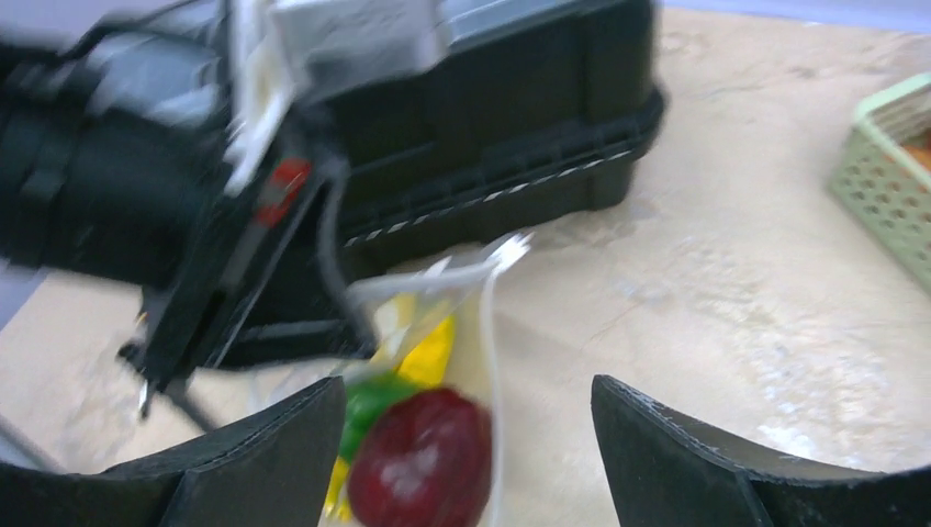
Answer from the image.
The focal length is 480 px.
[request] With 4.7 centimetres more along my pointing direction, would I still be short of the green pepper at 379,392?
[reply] yes
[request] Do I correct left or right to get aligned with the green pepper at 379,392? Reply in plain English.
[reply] To line up with the green pepper at 379,392, the gripper must shift left.
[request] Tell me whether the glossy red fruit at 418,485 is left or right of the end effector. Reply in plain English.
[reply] With the gripper as reference, the glossy red fruit at 418,485 sits to the left.
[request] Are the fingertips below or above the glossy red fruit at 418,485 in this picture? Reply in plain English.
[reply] The fingertips appear above the glossy red fruit at 418,485 in the picture.
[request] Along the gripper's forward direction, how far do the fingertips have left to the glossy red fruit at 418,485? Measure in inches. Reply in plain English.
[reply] The fingertips would draw even with the glossy red fruit at 418,485 after a forward move of 0.7 inches.
